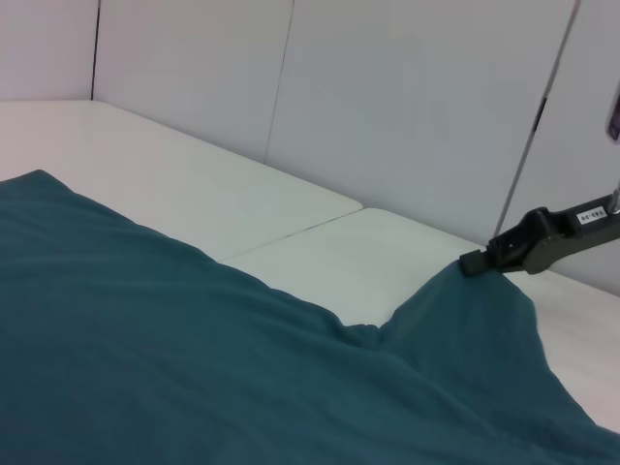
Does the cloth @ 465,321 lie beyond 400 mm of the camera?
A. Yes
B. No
A
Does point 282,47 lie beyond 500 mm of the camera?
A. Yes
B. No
A
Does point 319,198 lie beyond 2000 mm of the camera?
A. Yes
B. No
B
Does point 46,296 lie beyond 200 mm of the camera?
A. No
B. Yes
B
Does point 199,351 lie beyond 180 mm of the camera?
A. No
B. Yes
B
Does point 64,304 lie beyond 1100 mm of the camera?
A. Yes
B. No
B
